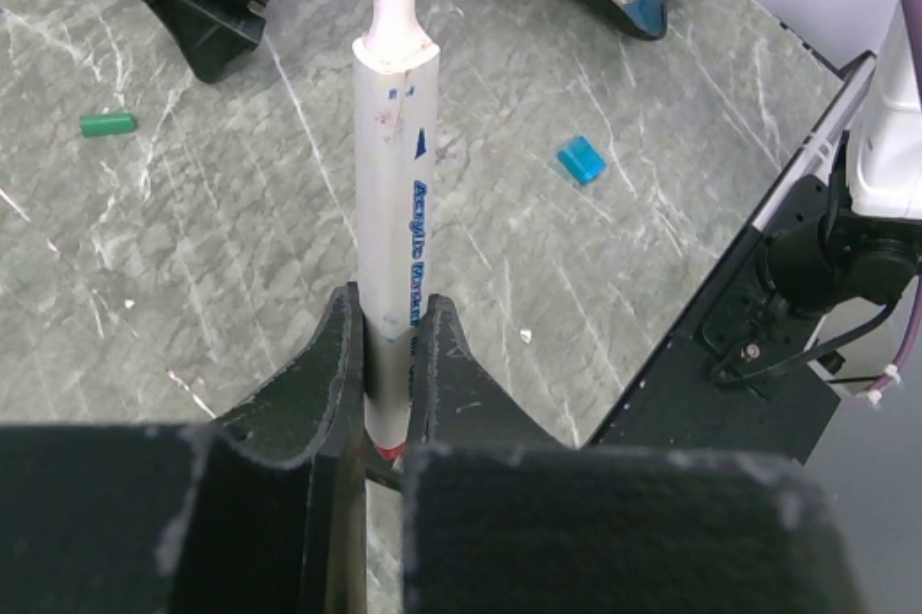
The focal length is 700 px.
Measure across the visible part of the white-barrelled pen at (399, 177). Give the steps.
Actual size: about 1.2 cm
Opposite edges: (356, 177), (432, 177)
Size in the image = 432 - 356 = 76 px
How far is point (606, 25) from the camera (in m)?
0.589
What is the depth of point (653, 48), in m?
0.594
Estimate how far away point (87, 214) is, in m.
0.410
